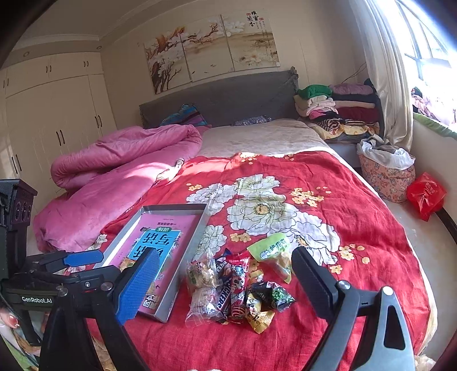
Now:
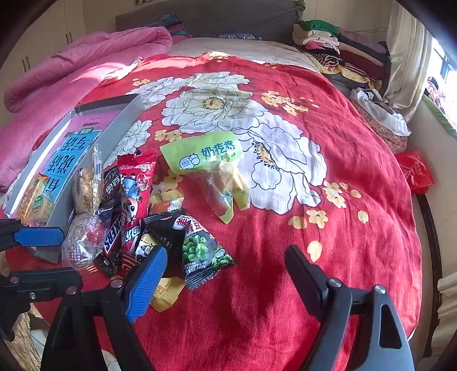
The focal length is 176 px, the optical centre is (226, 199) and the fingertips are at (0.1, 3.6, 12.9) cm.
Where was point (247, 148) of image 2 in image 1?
[292, 240]
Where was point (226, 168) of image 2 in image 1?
[285, 255]
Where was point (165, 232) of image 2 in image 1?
[262, 290]
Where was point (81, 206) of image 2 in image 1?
[200, 283]
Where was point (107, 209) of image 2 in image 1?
[219, 284]
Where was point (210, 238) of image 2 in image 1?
[283, 290]
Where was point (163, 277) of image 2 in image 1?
[263, 311]
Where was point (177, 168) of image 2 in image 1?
[259, 258]
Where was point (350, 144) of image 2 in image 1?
[353, 216]
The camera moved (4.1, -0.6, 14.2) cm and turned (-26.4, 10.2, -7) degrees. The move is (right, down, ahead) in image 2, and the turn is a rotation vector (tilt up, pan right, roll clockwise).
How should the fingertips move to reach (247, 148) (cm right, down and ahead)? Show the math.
Match in image 1: (292, 240)
Lens distortion: too large to triangulate
Depth by eye ~ 18.6 cm
Right of the camera ~ 2.3 cm
Down from the camera ~ -5.6 cm
From the fingertips = (right, down, depth) - fingertips = (2.3, -5.6, 18.6) - (0.1, 3.6, 12.9) = (2.2, -9.2, 5.7) cm
Between the fingers? no
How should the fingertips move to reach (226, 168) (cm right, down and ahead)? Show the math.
Match in image 1: (285, 255)
Lens distortion: too large to triangulate
Depth by eye ~ 14.9 cm
Right of the camera = (x - centre x) * depth / focal length = (226 - 226) * 14.9 / 176 = 0.0 cm
Down from the camera = (y - centre y) * depth / focal length = (168 - 199) * 14.9 / 176 = -2.6 cm
From the fingertips = (right, down, depth) - fingertips = (0.0, -2.6, 14.9) - (0.1, 3.6, 12.9) = (-0.1, -6.2, 2.0) cm
Between the fingers? no
